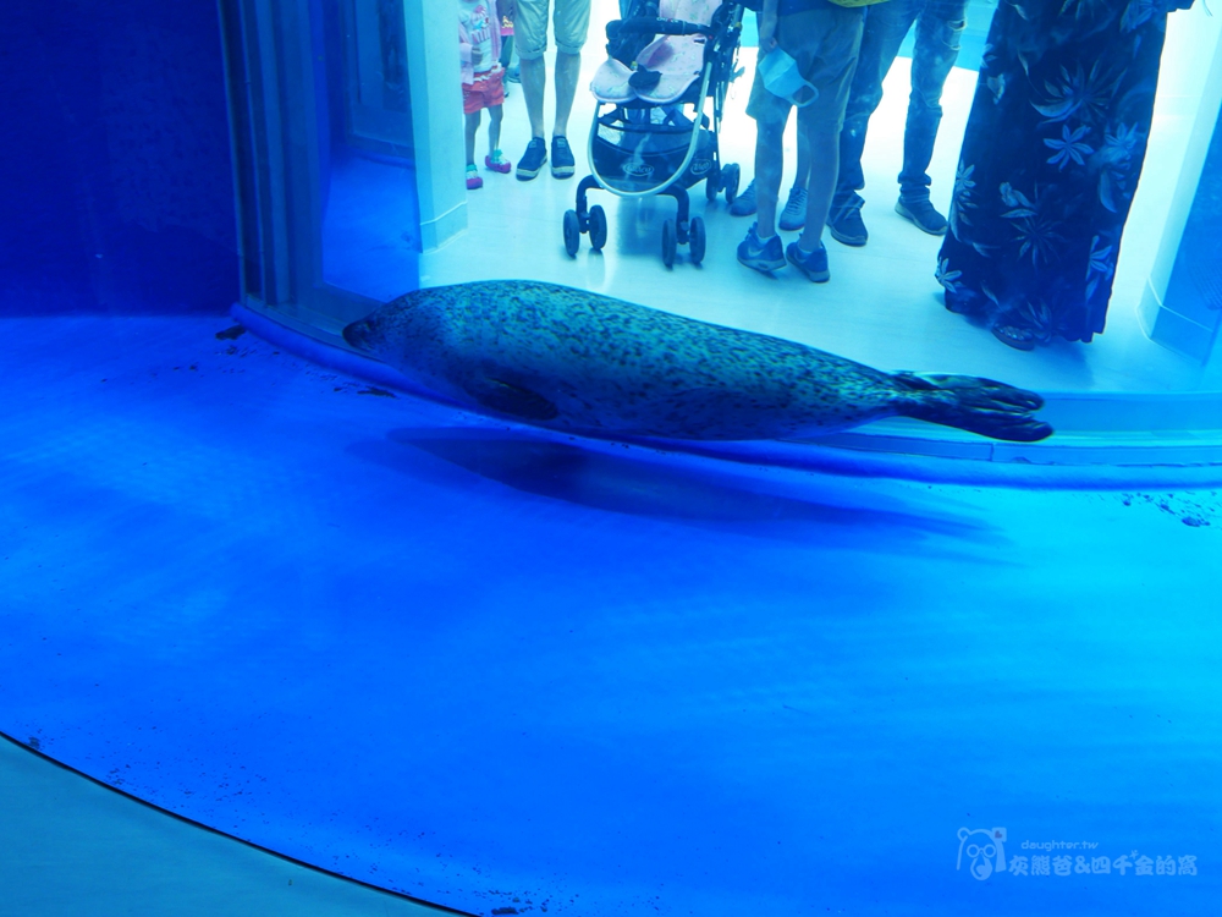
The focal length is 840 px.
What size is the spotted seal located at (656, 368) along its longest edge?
142.0 centimetres
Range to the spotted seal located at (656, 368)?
163.6 centimetres
